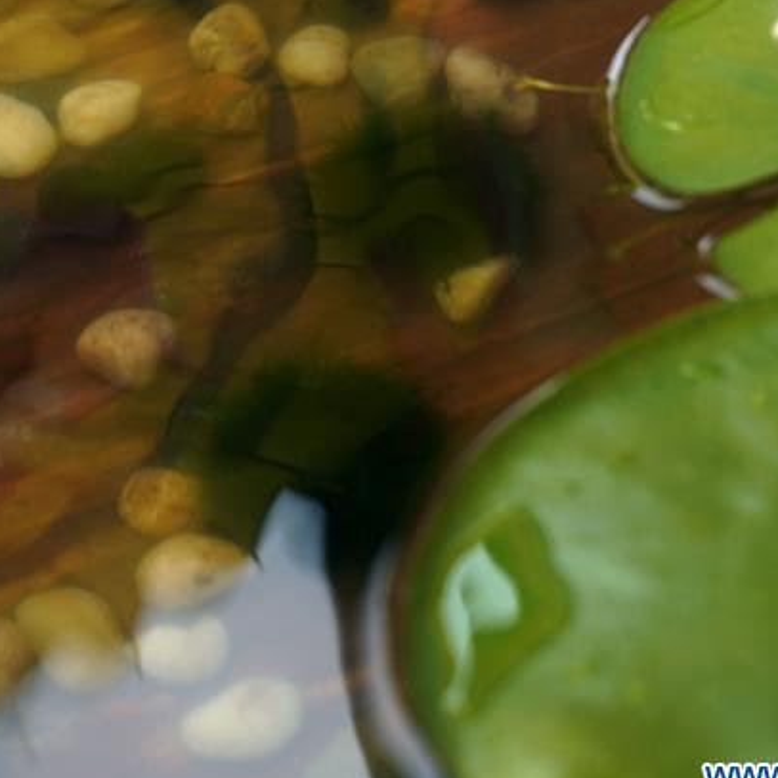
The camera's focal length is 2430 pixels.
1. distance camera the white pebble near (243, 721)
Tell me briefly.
Maybe 624mm.
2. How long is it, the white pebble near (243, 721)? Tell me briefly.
Somewhere around 32mm.
